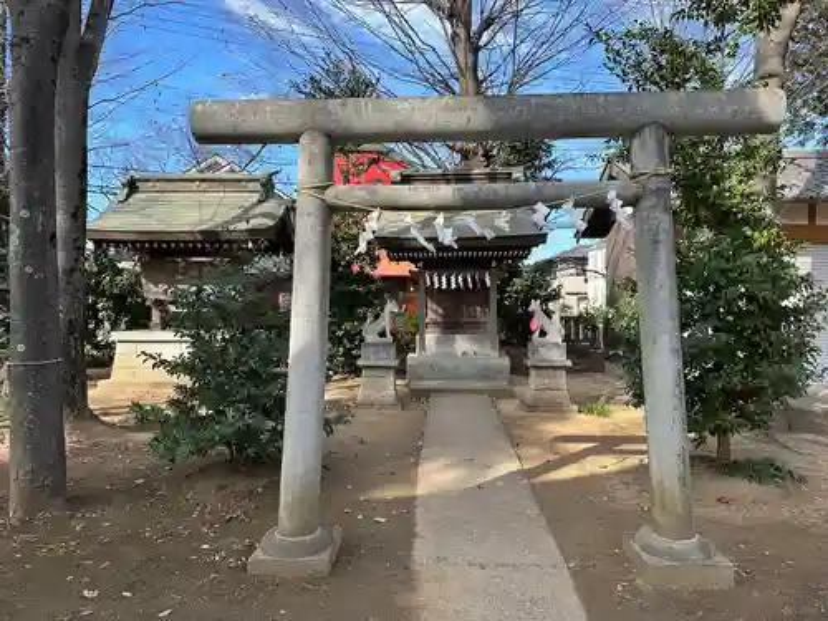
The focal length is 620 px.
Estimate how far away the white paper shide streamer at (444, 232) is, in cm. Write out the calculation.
Edge pixels: (441, 212), (450, 247)
True size ≈ 24.5 cm
Size in the image = √((450 − 441)² + (247 − 212)²) = 36 px
Distance = focal length × true size / size in the image = 620 × 24.5 / 36 = 421.9 cm
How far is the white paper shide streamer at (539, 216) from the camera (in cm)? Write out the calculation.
Edge pixels: (541, 202), (541, 229)
True size ≈ 17.8 cm
Size in the image = 229 − 202 = 27 px
Distance = focal length × true size / size in the image = 620 × 17.8 / 27 = 408.7 cm
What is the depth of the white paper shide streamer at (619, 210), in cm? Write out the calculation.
Edge pixels: (606, 198), (633, 226)
True size ≈ 24.9 cm
Size in the image = √((633 − 606)² + (226 − 198)²) = 39 px
Distance = focal length × true size / size in the image = 620 × 24.9 / 39 = 395.8 cm
